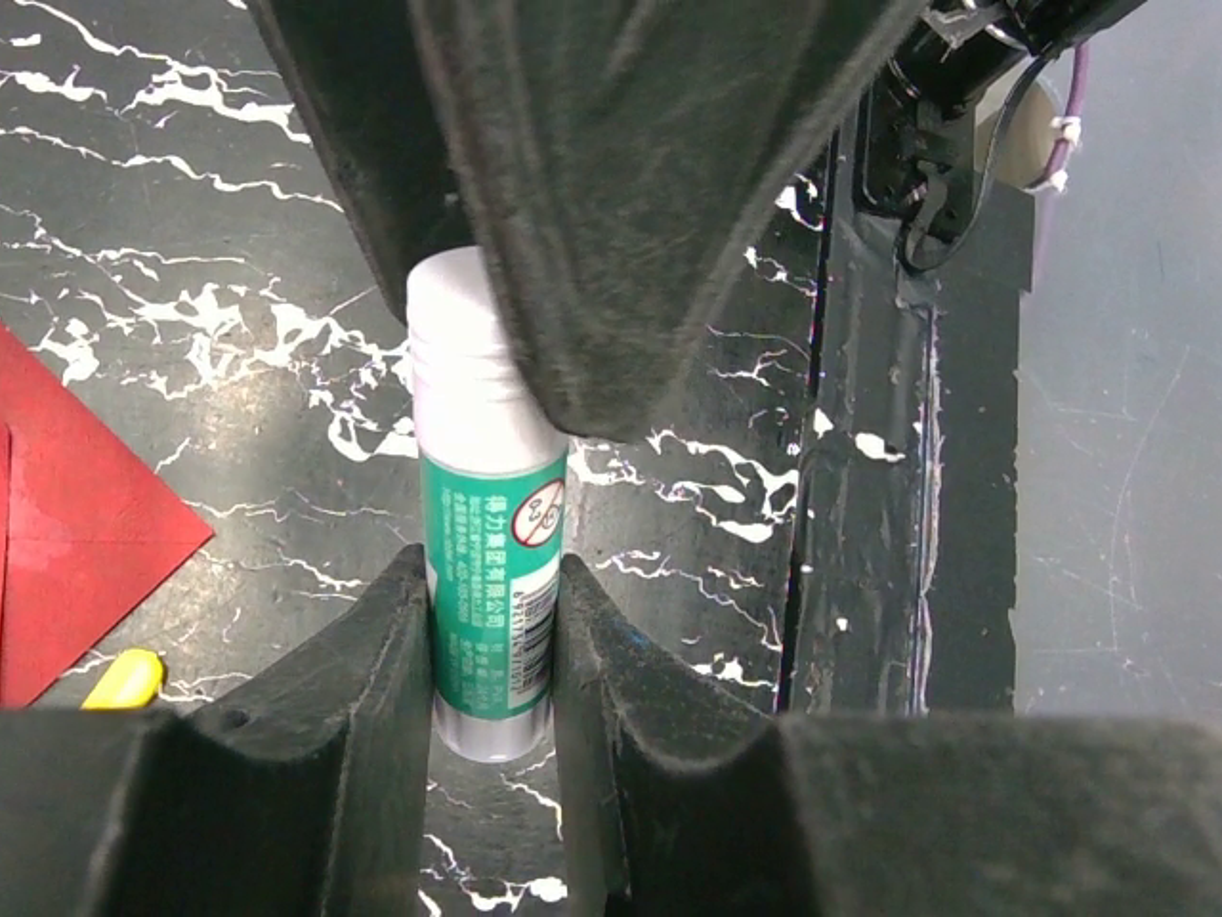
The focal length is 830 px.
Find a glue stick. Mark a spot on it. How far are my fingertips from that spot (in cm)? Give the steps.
Where the fingertips would meet: at (493, 565), depth ≈ 14.9 cm
Glue stick: at (489, 440), depth ≈ 9.8 cm
Forward = object depth - fingertip depth = 9.8 - 14.9 = -5.1 cm
Right of the fingertips ≈ 0.0 cm
Down from the fingertips ≈ -2.1 cm
Straight-line distance = sqrt(forward^2 + right^2 + down^2) = sqrt((-5.1)^2 + 0.0^2 + (-2.1)^2) = 5.5 cm
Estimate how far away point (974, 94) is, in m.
0.440
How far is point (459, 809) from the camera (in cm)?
31.8
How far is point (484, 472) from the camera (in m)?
0.101
